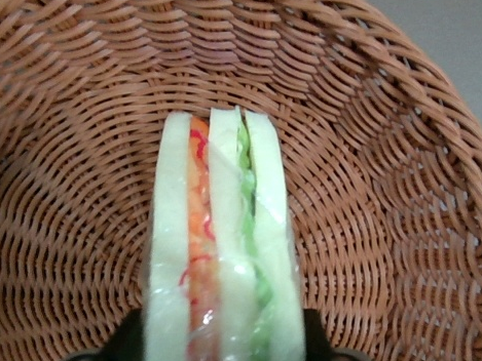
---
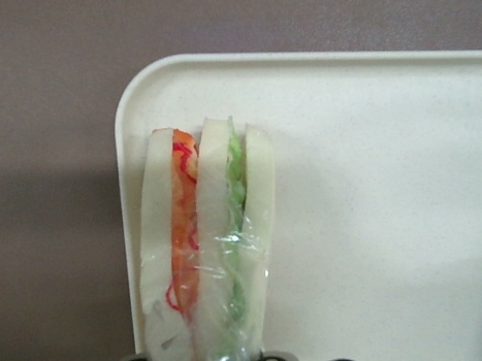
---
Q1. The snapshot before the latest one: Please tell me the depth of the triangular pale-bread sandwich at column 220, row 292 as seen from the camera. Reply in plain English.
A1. From the lens, the triangular pale-bread sandwich at column 220, row 292 is about 12.8 cm away.

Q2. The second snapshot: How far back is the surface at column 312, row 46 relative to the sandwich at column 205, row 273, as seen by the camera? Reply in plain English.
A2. The depth gap between the sandwich at column 205, row 273 and the farther surface at column 312, row 46 is 6.4 cm.

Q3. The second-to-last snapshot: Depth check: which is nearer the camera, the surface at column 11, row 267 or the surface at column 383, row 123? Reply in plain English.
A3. Weighing the surface at column 11, row 267 against the surface at column 383, row 123 for camera distance, the nearer is the surface at column 383, row 123.

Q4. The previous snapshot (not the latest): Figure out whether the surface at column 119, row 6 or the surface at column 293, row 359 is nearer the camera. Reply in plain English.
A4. Measured from the camera, the closer of the surface at column 293, row 359 and the surface at column 119, row 6 is the surface at column 293, row 359.

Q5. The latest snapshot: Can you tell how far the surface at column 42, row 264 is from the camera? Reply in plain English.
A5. The camera sees the surface at column 42, row 264 at a depth of 21.4 cm.

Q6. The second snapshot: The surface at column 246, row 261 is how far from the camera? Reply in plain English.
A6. Along the camera's viewing axis, the surface at column 246, row 261 is 13.4 cm out.

